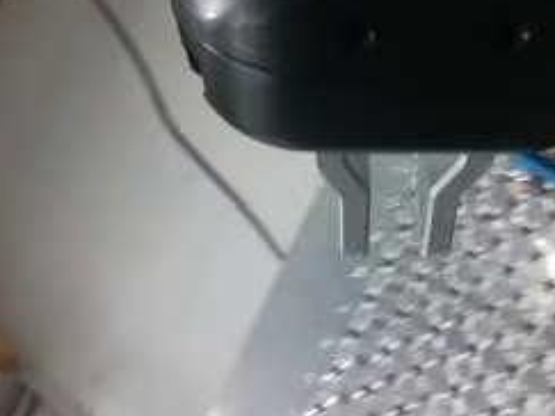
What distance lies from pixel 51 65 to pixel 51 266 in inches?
24.27

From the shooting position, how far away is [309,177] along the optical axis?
130.6cm

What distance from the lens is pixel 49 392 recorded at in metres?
1.53

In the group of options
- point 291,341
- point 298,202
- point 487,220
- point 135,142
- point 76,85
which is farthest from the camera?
point 76,85

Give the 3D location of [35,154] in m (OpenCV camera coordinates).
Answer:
(-0.627, -0.140, 1.883)

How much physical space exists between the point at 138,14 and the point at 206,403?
1.03m

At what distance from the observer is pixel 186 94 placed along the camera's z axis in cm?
159.9

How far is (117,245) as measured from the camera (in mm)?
1567

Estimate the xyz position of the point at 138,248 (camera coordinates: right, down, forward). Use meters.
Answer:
(-0.297, 0.086, 1.526)

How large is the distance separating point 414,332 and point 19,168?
1756 mm

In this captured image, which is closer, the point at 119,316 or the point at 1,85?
the point at 119,316

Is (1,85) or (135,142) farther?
(1,85)

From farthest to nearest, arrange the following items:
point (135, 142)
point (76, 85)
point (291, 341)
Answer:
point (76, 85) → point (135, 142) → point (291, 341)

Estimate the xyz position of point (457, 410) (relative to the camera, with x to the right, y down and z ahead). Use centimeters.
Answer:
(7.9, 8.8, 29.8)

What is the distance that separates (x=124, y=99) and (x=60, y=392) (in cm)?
69.0

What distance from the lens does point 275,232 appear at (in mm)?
1315

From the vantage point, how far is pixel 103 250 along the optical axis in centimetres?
158.9

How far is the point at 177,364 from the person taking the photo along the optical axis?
4.453ft

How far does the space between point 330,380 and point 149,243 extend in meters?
1.21

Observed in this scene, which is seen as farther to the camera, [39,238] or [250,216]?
[39,238]

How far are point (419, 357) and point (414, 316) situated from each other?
19 millimetres

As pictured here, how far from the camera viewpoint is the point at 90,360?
1498mm

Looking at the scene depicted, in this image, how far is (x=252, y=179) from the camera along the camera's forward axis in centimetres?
139.3
